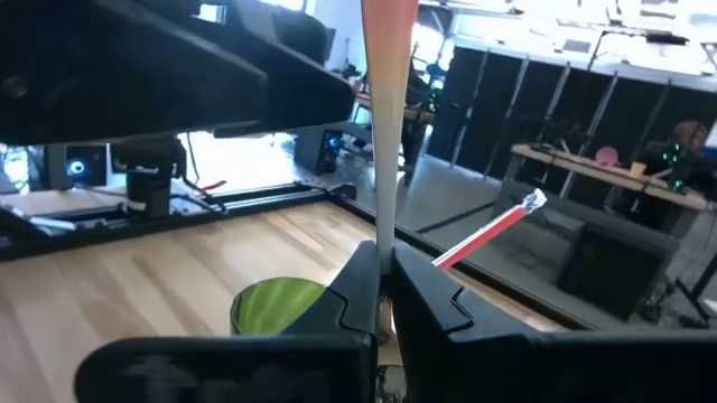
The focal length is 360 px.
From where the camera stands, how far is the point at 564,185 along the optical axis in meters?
2.870

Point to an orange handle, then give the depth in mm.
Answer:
(384,228), 99 mm

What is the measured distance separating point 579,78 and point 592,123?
50.4 cm

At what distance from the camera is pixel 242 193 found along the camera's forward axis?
683 millimetres

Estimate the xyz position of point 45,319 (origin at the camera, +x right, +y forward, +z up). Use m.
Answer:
(-0.295, 0.342, -0.114)

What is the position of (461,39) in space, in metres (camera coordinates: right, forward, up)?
(1.356, 4.729, 2.077)

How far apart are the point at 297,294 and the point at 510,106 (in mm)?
4734

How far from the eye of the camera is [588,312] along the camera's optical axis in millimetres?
2325

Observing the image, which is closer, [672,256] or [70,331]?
[70,331]

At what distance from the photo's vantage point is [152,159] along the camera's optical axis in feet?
1.648

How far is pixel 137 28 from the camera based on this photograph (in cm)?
8.5

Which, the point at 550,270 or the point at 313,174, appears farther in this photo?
the point at 313,174

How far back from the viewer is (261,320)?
271 millimetres

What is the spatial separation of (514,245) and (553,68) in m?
2.304

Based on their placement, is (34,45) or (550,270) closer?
(34,45)

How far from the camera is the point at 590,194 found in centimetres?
288.1

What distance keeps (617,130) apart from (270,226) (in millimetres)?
4152

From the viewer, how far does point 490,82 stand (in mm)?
4579
